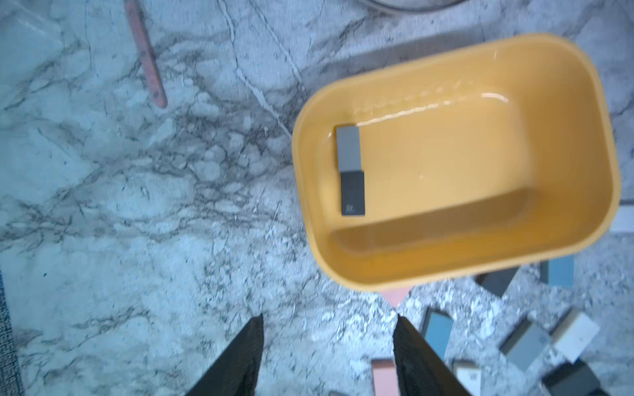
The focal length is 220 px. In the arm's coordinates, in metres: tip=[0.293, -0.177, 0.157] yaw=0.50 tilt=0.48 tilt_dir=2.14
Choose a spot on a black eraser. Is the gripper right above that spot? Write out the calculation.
Black eraser: at (353, 182)
Where the gripper would land: (327, 269)
Offset right in the picture: about 0.026 m
Offset up in the picture: about 0.070 m
Picture right, in the arm's axes = (cos(yaw), sin(yaw)) = (cos(0.50), sin(0.50)) = (0.878, 0.479)
Picture up, in the arm's axes = (-sin(yaw), cos(yaw)) = (-0.479, 0.878)
Move = offset right * picture right + offset up * picture up = 0.026 * (0.878, 0.479) + 0.070 * (-0.479, 0.878) = (-0.011, 0.074) m
New position = tip + move = (0.293, -0.177) + (-0.011, 0.074) = (0.282, -0.103) m
Distance to move = sqrt((-0.011)^2 + 0.074^2) = 0.075 m
Lined up (within 0.02 m)? 0.075 >= 0.02, so no
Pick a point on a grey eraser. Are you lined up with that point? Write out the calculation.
Grey eraser: at (348, 141)
Where the gripper would land: (327, 269)
Offset right in the picture: about 0.021 m
Offset up in the picture: about 0.110 m
Picture right, in the arm's axes = (cos(yaw), sin(yaw)) = (cos(0.50), sin(0.50)) = (0.878, 0.479)
Picture up, in the arm's axes = (-sin(yaw), cos(yaw)) = (-0.479, 0.878)
Move = offset right * picture right + offset up * picture up = 0.021 * (0.878, 0.479) + 0.110 * (-0.479, 0.878) = (-0.034, 0.107) m
New position = tip + move = (0.293, -0.177) + (-0.034, 0.107) = (0.259, -0.070) m
Distance to move = sqrt((-0.034)^2 + 0.107^2) = 0.112 m
Lined up (within 0.02 m)? 0.112 >= 0.02, so no
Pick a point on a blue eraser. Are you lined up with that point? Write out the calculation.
Blue eraser: at (558, 268)
Where the gripper would land: (327, 269)
Offset right in the picture: about 0.230 m
Offset up in the picture: about -0.013 m
Picture right, in the arm's axes = (cos(yaw), sin(yaw)) = (cos(0.50), sin(0.50)) = (0.878, 0.479)
Picture up, in the arm's axes = (-sin(yaw), cos(yaw)) = (-0.479, 0.878)
Move = offset right * picture right + offset up * picture up = 0.230 * (0.878, 0.479) + (-0.013) * (-0.479, 0.878) = (0.208, 0.099) m
New position = tip + move = (0.293, -0.177) + (0.208, 0.099) = (0.501, -0.078) m
Distance to move = sqrt(0.208^2 + 0.099^2) = 0.230 m
Lined up (within 0.02 m)? 0.230 >= 0.02, so no
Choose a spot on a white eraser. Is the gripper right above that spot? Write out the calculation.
White eraser: at (573, 334)
Where the gripper would land: (327, 269)
Offset right in the picture: about 0.245 m
Offset up in the picture: about -0.075 m
Picture right, in the arm's axes = (cos(yaw), sin(yaw)) = (cos(0.50), sin(0.50)) = (0.878, 0.479)
Picture up, in the arm's axes = (-sin(yaw), cos(yaw)) = (-0.479, 0.878)
Move = offset right * picture right + offset up * picture up = 0.245 * (0.878, 0.479) + (-0.075) * (-0.479, 0.878) = (0.251, 0.052) m
New position = tip + move = (0.293, -0.177) + (0.251, 0.052) = (0.544, -0.125) m
Distance to move = sqrt(0.251^2 + 0.052^2) = 0.256 m
Lined up (within 0.02 m)? 0.256 >= 0.02, so no
